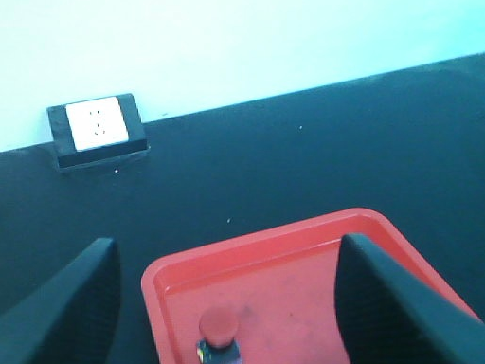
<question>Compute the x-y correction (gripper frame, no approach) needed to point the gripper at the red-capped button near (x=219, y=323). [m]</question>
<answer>0.010 left, 0.242 down</answer>
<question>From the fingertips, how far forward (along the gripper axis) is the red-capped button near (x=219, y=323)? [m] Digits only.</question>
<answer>0.252</answer>
